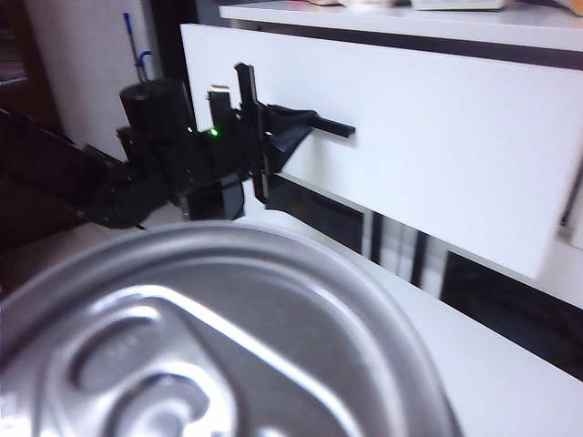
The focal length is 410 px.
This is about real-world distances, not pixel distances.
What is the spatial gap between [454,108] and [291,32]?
0.358m

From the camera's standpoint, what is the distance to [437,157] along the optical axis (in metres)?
0.424

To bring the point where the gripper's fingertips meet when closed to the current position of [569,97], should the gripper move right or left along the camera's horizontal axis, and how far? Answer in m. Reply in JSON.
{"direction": "right", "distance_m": 0.220}

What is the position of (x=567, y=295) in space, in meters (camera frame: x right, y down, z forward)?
(0.306, 0.089, 0.470)

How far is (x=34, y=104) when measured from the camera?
1.901 meters

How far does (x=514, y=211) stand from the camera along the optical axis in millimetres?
383

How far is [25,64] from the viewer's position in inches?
71.52

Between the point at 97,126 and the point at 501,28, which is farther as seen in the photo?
the point at 97,126

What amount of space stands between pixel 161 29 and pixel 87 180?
1.504 meters

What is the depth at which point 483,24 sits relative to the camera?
426 millimetres

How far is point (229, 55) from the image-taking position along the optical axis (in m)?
0.618

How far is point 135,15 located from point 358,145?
2.084m

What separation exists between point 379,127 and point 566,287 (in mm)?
277

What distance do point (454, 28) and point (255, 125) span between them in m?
0.238

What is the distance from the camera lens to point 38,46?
1.849m

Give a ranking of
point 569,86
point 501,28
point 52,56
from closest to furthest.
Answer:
point 569,86 < point 501,28 < point 52,56

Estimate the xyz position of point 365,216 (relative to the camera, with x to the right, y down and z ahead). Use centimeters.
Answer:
(10.9, -0.1, 65.4)

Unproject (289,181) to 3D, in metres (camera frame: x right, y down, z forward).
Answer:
(-0.014, -0.067, 0.778)

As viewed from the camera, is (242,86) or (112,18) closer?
(242,86)

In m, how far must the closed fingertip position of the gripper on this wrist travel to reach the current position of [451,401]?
0.394

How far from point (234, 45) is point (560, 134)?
0.443 metres

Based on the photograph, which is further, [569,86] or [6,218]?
[6,218]

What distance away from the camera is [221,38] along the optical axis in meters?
0.616

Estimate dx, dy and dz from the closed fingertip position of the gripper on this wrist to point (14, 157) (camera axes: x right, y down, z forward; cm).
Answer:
(-19.9, -8.1, 21.1)

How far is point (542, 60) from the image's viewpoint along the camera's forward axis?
40.0 centimetres

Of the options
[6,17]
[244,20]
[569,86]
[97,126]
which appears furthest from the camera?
[97,126]

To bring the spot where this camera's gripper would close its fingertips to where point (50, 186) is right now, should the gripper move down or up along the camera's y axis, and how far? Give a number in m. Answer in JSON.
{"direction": "up", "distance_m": 0.062}
